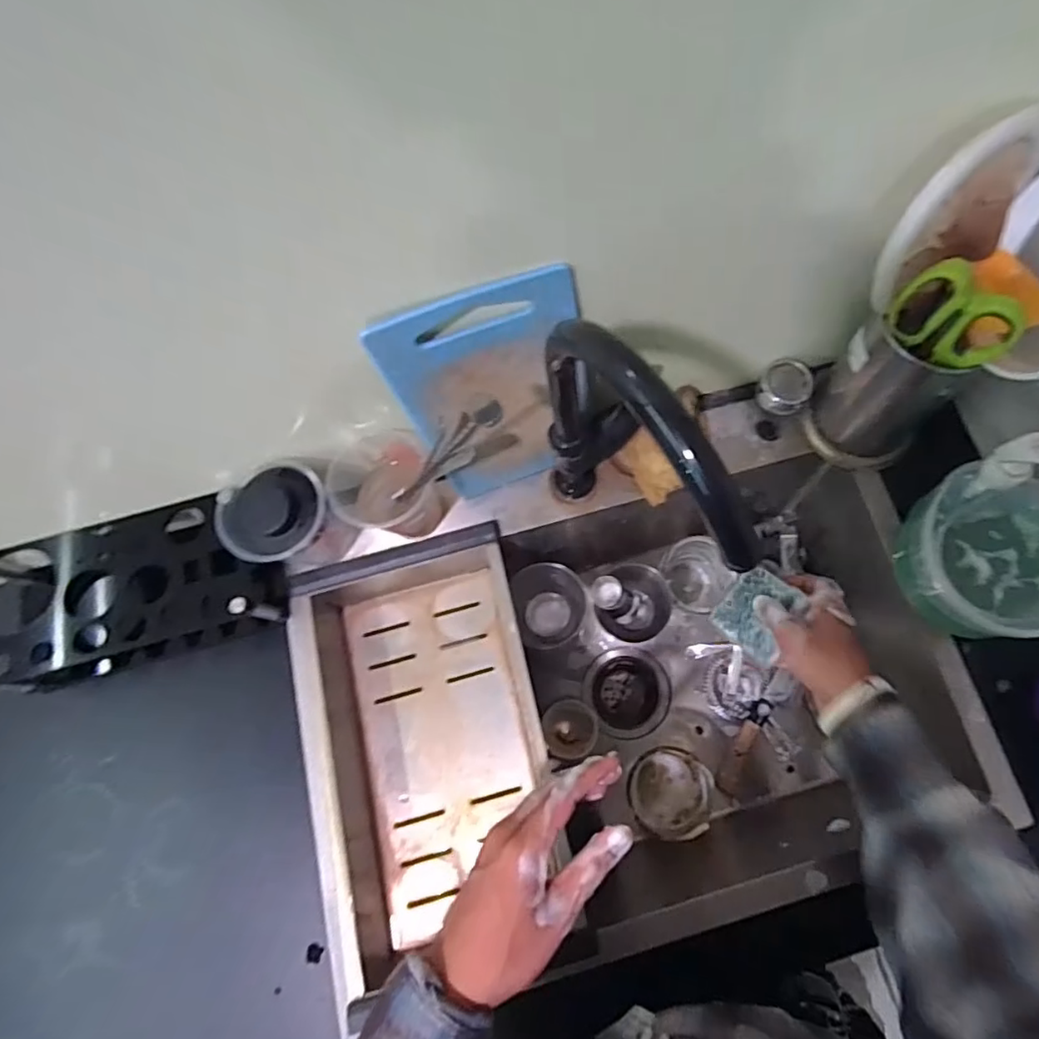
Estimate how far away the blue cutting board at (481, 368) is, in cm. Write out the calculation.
Endpoints: (362, 347), (574, 271)
Actual size ≈ 19.0 cm
Apparent size = √((574 - 362)² + (347 - 271)²) = 225 px
Focal length ≈ 590 px
Depth = focal length × actual size / apparent size = 590 × 19.0 / 225 = 49.8 cm
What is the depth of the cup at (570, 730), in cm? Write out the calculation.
Endpoints: (570, 698), (570, 762)
Actual size ≈ 7.9 cm
Apparent size = 762 - 698 = 64 px
Depth = focal length × actual size / apparent size = 590 × 7.9 / 64 = 72.8 cm
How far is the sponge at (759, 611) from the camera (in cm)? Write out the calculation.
Endpoints: (782, 577), (737, 647)
Actual size ≈ 8.0 cm
Apparent size = √((782 - 737)² + (647 - 577)²) = 83 px
Depth = focal length × actual size / apparent size = 590 × 8.0 / 83 = 56.9 cm
